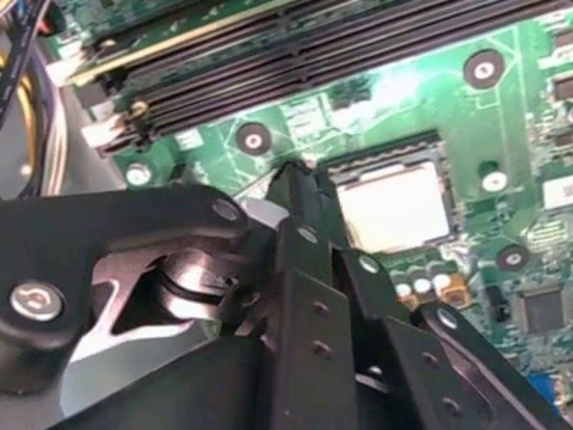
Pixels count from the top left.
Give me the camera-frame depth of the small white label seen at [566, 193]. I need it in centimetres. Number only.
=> 19.3
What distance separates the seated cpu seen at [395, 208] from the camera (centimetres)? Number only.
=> 19.1
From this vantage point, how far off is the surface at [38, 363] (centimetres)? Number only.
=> 6.7
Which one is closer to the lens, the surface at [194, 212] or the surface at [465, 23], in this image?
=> surface at [194, 212]
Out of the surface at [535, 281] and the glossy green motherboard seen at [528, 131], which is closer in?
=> glossy green motherboard seen at [528, 131]
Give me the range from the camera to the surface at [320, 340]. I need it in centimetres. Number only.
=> 8.5
